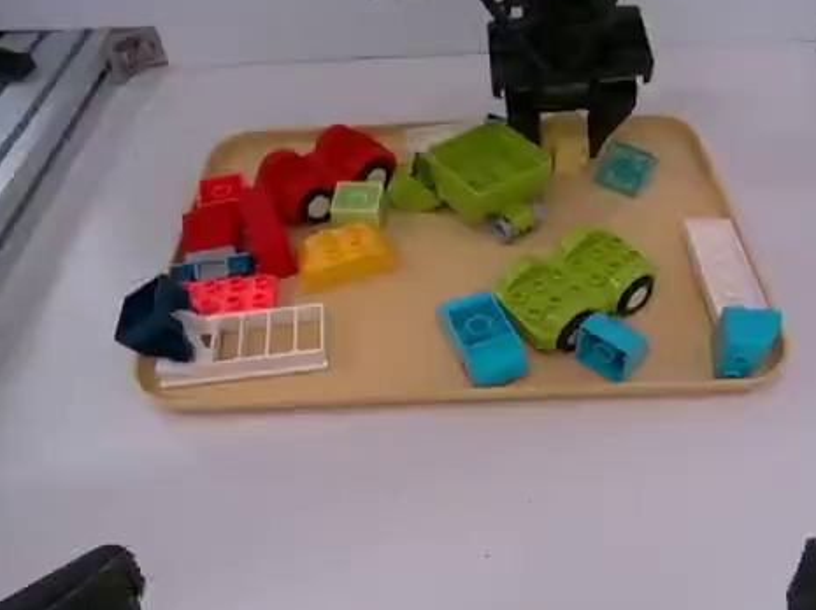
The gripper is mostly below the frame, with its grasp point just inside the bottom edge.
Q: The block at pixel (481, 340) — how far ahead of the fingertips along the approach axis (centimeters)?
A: approx. 27.8 centimeters
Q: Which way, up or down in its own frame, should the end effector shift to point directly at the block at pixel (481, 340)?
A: down
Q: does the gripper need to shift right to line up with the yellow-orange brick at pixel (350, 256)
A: nope
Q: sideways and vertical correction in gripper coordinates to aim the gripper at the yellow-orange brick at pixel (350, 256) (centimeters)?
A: 7.5 centimeters to the left / 7.7 centimeters down
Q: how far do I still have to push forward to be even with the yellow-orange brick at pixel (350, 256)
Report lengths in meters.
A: approx. 0.343 meters
